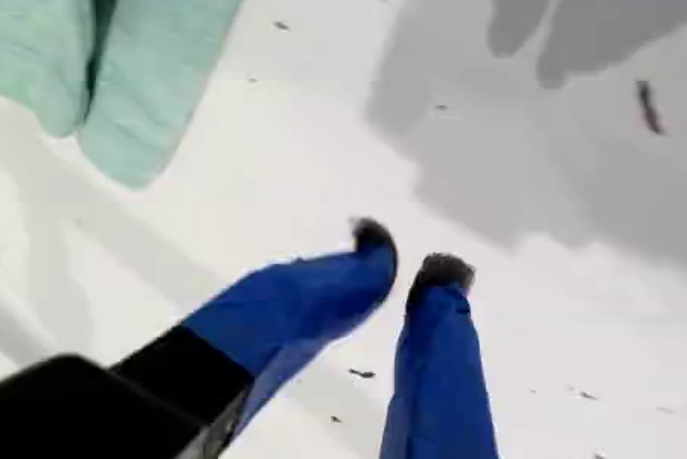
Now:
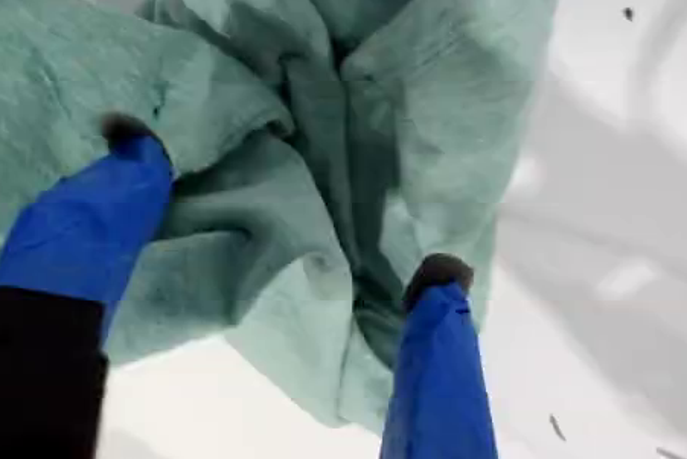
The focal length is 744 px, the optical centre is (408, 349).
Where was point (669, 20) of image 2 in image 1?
out of view
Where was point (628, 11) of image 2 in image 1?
out of view
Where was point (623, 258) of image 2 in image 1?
out of view
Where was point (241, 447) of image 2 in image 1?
[235, 212]
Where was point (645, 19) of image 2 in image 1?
out of view
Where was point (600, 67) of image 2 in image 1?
out of view
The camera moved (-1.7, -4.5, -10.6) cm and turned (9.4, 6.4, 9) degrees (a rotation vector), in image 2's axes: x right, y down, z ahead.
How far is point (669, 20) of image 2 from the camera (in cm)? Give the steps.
In image 1: out of view, so can't triangulate
Estimated depth: about 22.1 cm
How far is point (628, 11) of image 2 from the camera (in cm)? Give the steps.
In image 1: out of view, so can't triangulate
Estimated depth: about 22.5 cm
